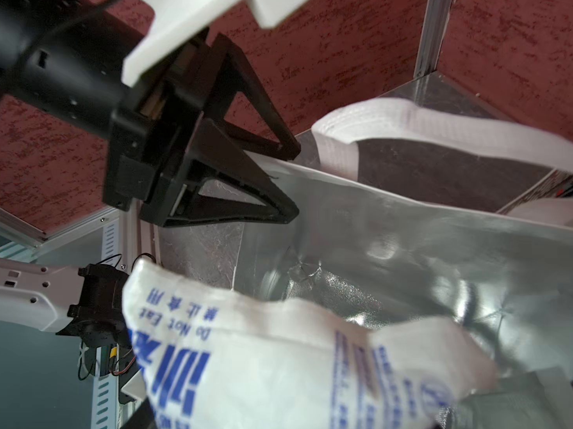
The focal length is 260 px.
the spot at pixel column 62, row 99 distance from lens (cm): 11.9
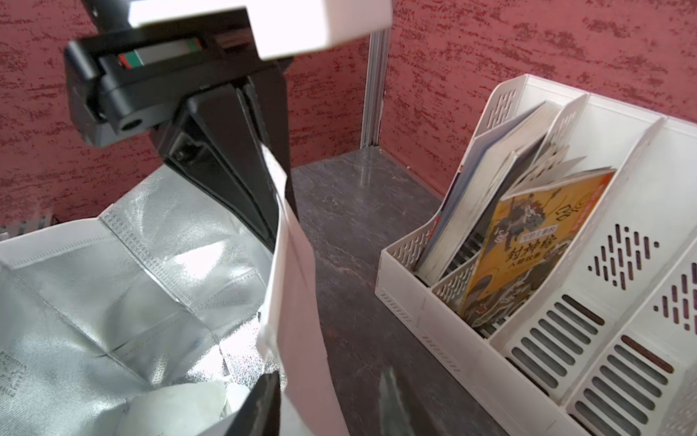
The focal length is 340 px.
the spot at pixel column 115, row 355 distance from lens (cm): 31.4
